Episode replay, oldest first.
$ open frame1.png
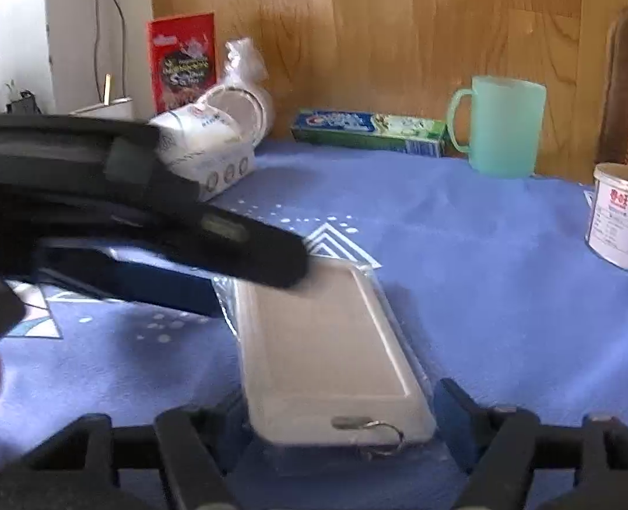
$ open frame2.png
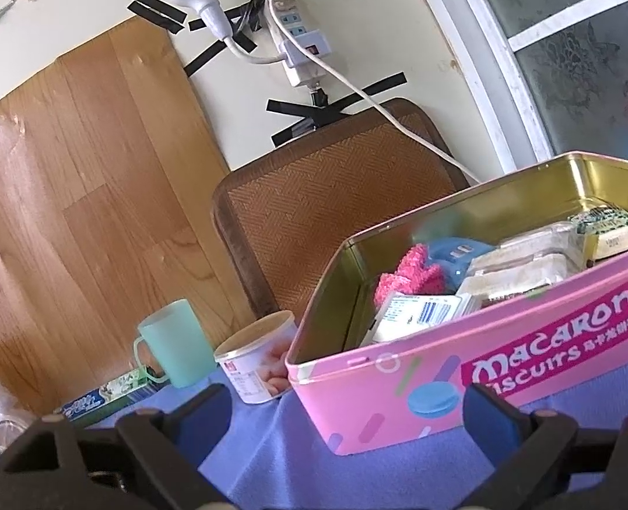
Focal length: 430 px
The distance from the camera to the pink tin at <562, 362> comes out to 20 cm.
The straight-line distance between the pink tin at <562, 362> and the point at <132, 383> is 57 cm.
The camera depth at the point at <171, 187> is 63 cm.
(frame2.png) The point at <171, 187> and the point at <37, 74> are 32 cm apart.
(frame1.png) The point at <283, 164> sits 45 cm from the camera.
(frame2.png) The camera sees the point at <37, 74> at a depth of 57 cm.
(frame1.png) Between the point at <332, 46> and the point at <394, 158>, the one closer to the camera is the point at <394, 158>.
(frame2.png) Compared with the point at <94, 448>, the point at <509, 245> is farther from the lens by 23 cm.
